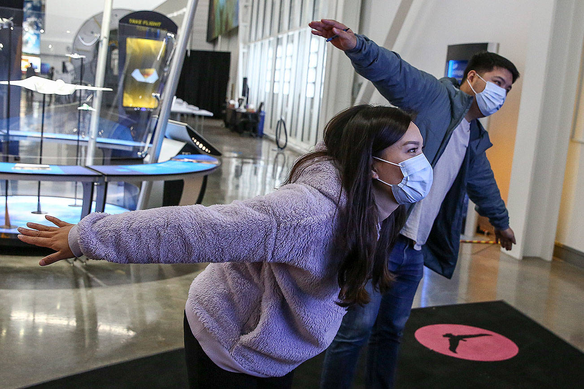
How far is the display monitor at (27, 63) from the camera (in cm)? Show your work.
Opposite edges: (20, 63), (40, 63)
Real size ≈ 16.3 cm
Size in pixels = 40 − 20 = 20 px
Focal length ≈ 560 px
Distance = focal length × real size ÷ size in pixels = 560 × 16.3 ÷ 20 = 456.4 cm
